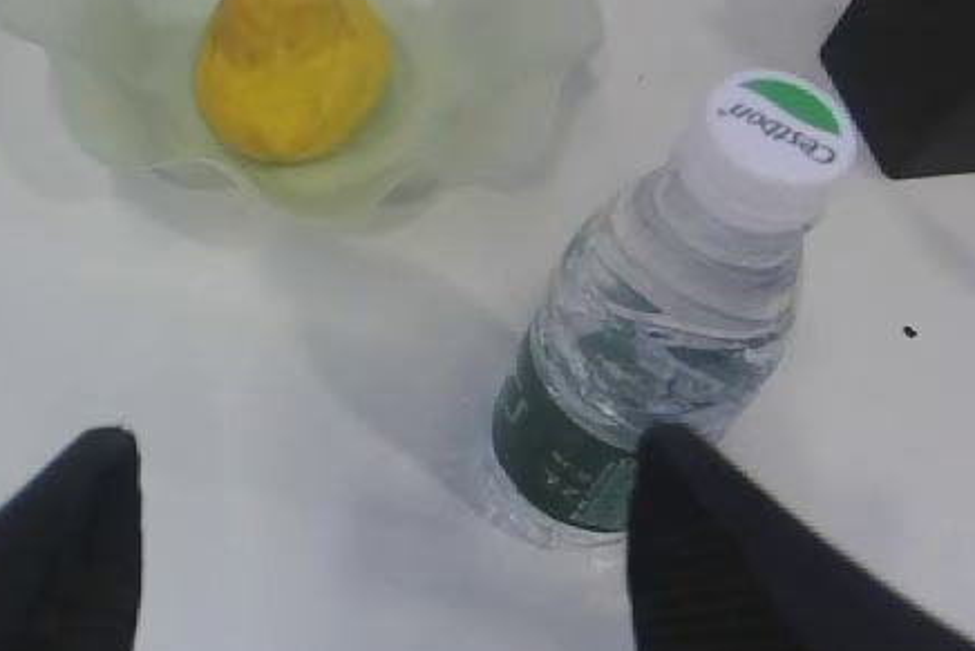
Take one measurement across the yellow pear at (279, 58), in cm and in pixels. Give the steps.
True size ≈ 6.8 cm
Edges: (207, 27), (379, 102)
Size in the image = √((379 − 207)² + (102 − 27)²) = 188 px
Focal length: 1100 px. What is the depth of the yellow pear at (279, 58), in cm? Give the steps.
Depth = focal length × true size ÷ size in the image = 1100 × 6.8 ÷ 188 = 39.8 cm
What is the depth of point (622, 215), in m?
0.256
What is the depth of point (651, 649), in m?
0.112
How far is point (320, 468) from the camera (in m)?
0.355
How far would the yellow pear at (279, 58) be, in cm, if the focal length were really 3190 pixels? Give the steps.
Depth = focal length × true size ÷ size in the image = 3190 × 6.8 ÷ 188 = 115.4 cm
